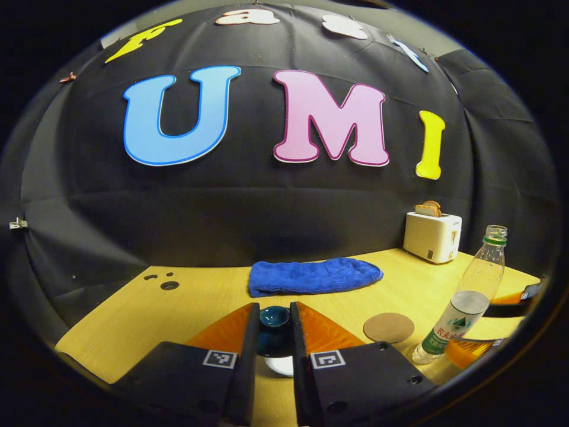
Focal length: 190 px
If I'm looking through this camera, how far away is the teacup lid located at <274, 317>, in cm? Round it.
12 cm.
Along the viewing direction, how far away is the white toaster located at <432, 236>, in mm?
470 mm.
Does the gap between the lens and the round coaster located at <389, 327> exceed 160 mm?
Yes.
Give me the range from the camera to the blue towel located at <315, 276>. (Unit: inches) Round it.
18 in.
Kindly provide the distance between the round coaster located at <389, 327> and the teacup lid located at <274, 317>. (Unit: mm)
274 mm.
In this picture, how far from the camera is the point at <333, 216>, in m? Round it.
0.53 m.
